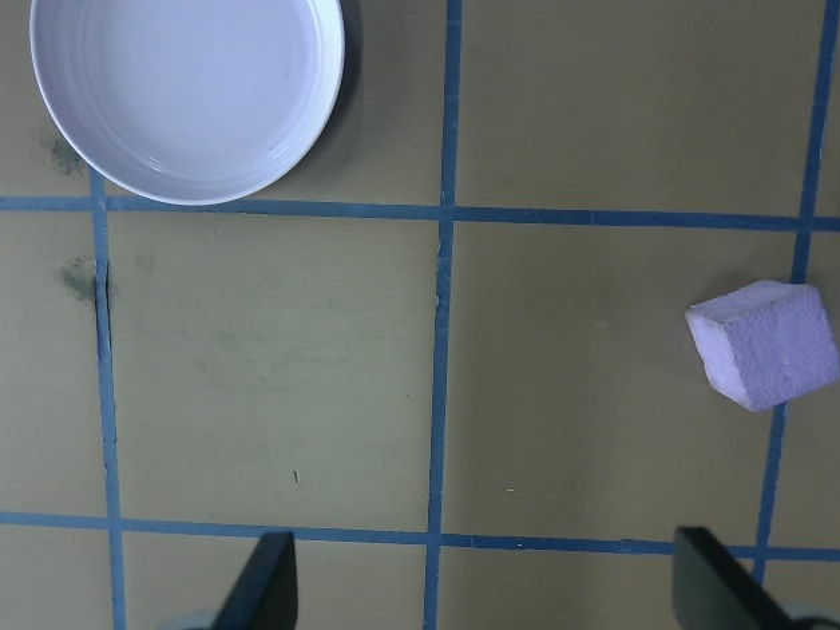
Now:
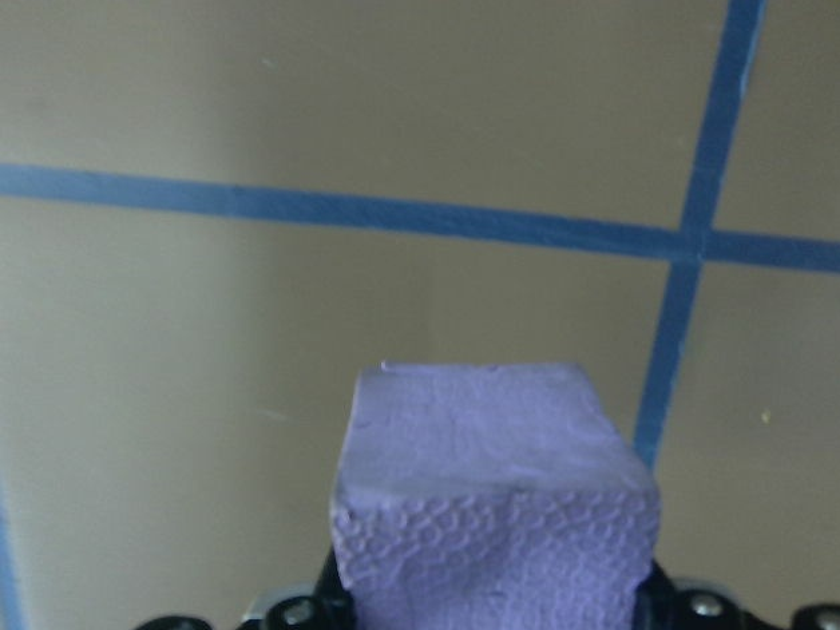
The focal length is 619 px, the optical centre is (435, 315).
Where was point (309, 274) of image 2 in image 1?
[623, 251]
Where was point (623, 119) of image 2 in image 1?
[768, 170]
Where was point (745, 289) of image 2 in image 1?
[832, 244]
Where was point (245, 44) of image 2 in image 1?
[601, 149]
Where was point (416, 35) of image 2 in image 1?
[676, 140]
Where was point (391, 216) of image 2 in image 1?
[663, 220]
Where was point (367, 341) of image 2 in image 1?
[650, 283]
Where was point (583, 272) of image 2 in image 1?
[755, 241]
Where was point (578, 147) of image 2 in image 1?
[749, 183]
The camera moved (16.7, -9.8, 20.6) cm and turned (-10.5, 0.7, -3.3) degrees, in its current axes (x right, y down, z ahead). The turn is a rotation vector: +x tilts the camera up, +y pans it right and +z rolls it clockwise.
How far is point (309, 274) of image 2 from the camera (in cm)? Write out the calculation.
Same point in image 1: (623, 251)
Lens distortion: small
Corrected for the turn = (623, 251) rotated by (10.5, -0.7, 3.3) degrees = (628, 145)
Parallax in x = 628 - 309 = 319 px
Pixels from centre = 628 - 435 = 193 px
Depth = (focal length · move right - pixels from centre · move ahead) / parallax = (619 · 16.7 - 193 · 20.6) / 319 = (10337.3 - 3975.8) / 319 = 6361.5 / 319 = 19.9 cm
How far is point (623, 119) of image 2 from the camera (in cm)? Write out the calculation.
Same point in image 1: (768, 170)
Lens distortion: small
Corrected for the turn = (768, 170) rotated by (10.5, -0.7, 3.3) degrees = (789, 66)
Parallax in x = 789 - 623 = 166 px
Pixels from centre = 789 - 435 = 354 px
Depth = (focal length · move right - pixels from centre · move ahead) / parallax = (619 · 16.7 - 354 · 20.6) / 166 = (10337.3 - 7292.4) / 166 = 3044.9 / 166 = 18.3 cm
